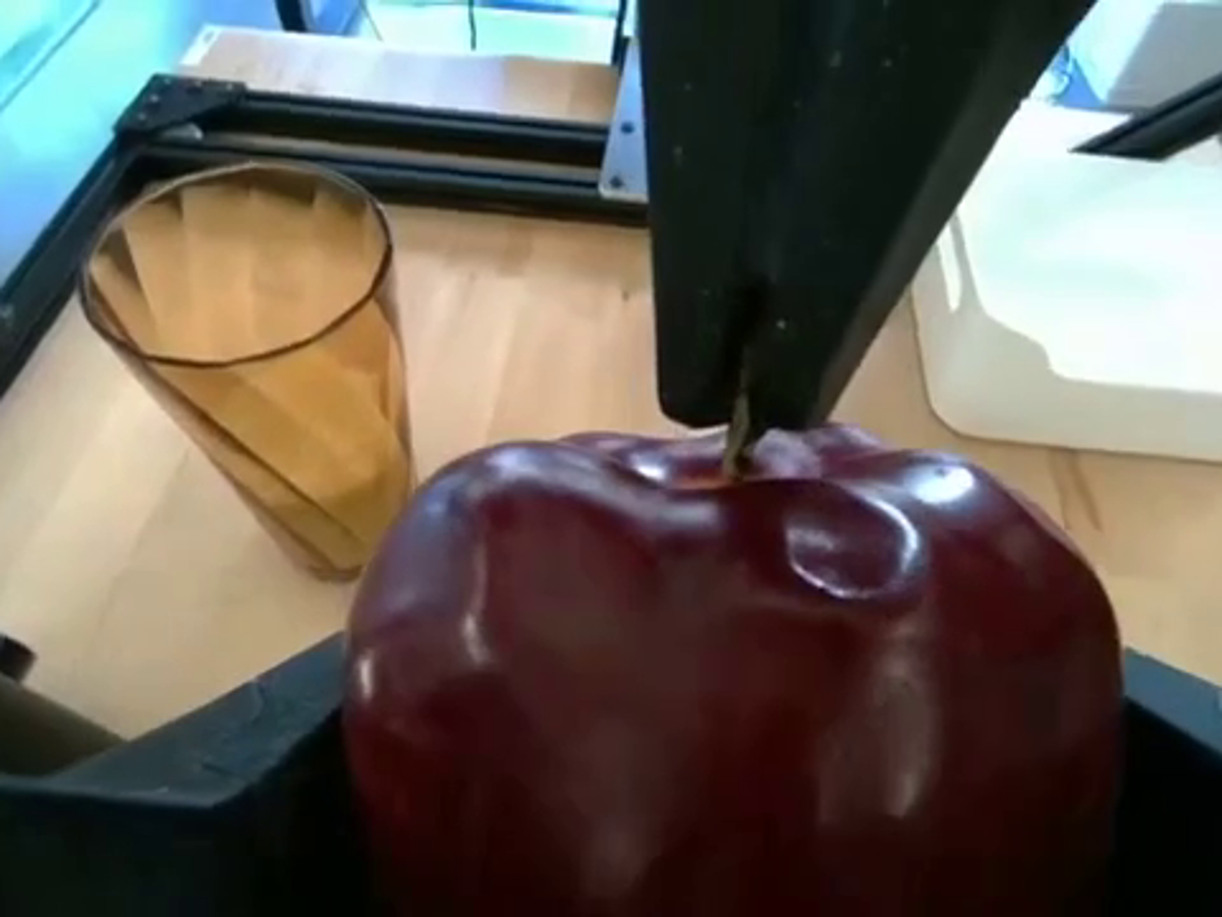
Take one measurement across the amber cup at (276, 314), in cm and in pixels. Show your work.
Physical span ≈ 12.4 cm
Endpoints: (165, 184), (409, 468)
Apparent span = √((409 - 165)² + (468 - 184)²) = 374 px
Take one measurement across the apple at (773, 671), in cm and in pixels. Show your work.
Physical span ≈ 6.3 cm
Endpoints: (347, 671), (1118, 671)
Apparent span = 1118 - 347 = 771 px
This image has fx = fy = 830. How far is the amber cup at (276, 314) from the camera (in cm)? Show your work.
Depth = focal length × physical span / apparent span = 830 × 12.4 / 374 = 27.5 cm
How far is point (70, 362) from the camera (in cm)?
41.6
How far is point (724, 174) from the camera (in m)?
0.065
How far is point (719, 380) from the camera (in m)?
0.076
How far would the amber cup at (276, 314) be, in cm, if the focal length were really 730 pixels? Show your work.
Depth = focal length × physical span / apparent span = 730 × 12.4 / 374 = 24.2 cm
